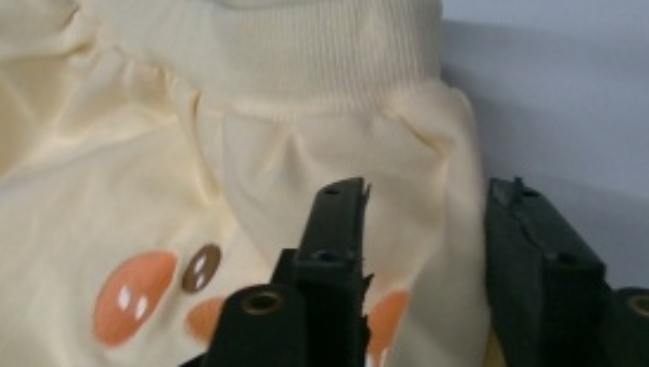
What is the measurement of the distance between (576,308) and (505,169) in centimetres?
7.6

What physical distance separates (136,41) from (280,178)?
97 mm

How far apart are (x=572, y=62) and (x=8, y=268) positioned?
194 mm

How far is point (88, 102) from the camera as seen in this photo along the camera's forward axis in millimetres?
206

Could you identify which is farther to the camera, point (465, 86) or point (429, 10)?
point (465, 86)

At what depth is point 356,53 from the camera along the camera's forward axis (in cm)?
13.0

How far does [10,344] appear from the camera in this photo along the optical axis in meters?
0.172

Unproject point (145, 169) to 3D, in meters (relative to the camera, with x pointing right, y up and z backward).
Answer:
(-0.061, 0.005, -0.183)

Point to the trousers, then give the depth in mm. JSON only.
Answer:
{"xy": [166, 209], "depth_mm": 173}

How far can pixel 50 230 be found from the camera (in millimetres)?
185

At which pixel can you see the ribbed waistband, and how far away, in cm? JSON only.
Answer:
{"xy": [278, 41], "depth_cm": 14.5}

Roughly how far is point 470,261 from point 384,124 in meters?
0.046

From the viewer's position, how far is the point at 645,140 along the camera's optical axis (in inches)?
4.92

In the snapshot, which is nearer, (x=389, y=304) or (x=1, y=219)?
(x=389, y=304)

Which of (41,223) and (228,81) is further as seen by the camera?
(41,223)

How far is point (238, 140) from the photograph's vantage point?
15.5 cm

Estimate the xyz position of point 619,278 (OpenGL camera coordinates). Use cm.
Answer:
(7.0, -2.3, -11.6)

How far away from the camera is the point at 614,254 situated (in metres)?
0.118

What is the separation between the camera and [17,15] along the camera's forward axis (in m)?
0.216
